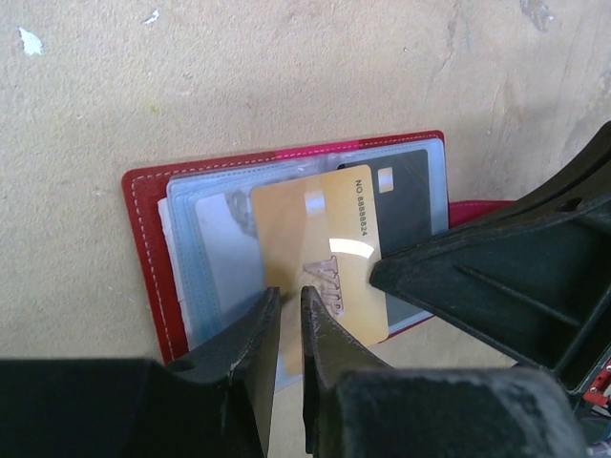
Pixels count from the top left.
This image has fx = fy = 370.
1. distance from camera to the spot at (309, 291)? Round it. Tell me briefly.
The depth of the spot at (309, 291) is 14 centimeters.
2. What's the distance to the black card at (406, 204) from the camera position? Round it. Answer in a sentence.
Judging by eye, the black card at (406, 204) is 18 centimeters from the camera.
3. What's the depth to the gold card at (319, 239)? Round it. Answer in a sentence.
The camera sees the gold card at (319, 239) at a depth of 16 centimeters.
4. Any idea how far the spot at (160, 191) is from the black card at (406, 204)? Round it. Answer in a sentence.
From the spot at (160, 191) to the black card at (406, 204) it is 11 centimeters.
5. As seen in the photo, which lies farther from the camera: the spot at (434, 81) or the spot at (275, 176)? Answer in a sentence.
Between the spot at (434, 81) and the spot at (275, 176), the object deeper in the scene is the spot at (434, 81).
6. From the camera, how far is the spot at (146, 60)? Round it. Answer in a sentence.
The spot at (146, 60) appears at a camera distance of 12 centimeters.
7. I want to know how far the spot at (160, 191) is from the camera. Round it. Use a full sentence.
The camera's distance to the spot at (160, 191) comes out to 13 centimeters.
